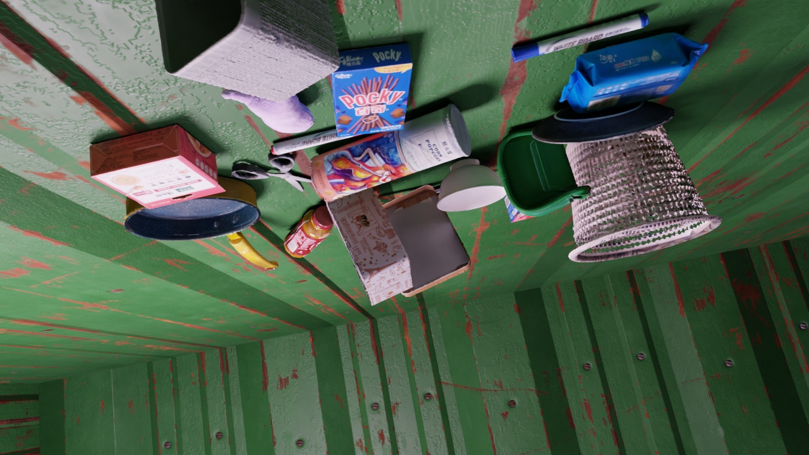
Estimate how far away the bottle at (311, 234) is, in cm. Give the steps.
Opposite edges: (287, 252), (329, 213)
Physical size ≈ 10.8 cm
Size in pixels = sqrt((329 - 287)^2 + (252 - 213)^2) = 57 px
Focal length ≈ 580 px
Depth = focal length * physical size / size in pixels = 580 * 10.8 / 57 = 109.9 cm
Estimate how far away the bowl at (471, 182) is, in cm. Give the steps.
Opposite edges: (439, 193), (506, 192)
Physical size ≈ 11.1 cm
Size in pixels = sqrt((506 - 439)^2 + (193 - 192)^2) = 67 px
Depth = focal length * physical size / size in pixels = 580 * 11.1 / 67 = 96.1 cm
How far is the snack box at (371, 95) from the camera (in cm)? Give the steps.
Opposite edges: (371, 46), (371, 133)
Physical size ≈ 9.9 cm
Size in pixels = 133 - 46 = 87 px
Depth = focal length * physical size / size in pixels = 580 * 9.9 / 87 = 66.0 cm
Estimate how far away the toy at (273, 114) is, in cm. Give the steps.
Opposite edges: (225, 98), (305, 105)
Physical size ≈ 8.9 cm
Size in pixels = sqrt((305 - 225)^2 + (105 - 98)^2) = 80 px
Depth = focal length * physical size / size in pixels = 580 * 8.9 / 80 = 64.5 cm
